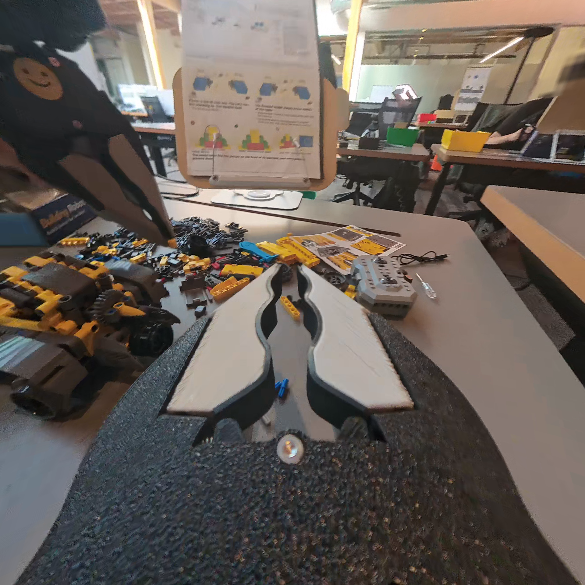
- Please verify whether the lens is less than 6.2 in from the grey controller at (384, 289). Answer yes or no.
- no
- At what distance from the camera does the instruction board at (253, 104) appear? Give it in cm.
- 51.4 cm.
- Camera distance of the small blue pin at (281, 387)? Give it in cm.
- It's roughly 20.6 cm from the lens.
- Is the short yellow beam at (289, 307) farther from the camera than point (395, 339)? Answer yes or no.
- yes
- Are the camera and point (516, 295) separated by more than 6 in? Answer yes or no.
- yes
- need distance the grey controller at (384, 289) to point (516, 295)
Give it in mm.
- roughly 214 mm
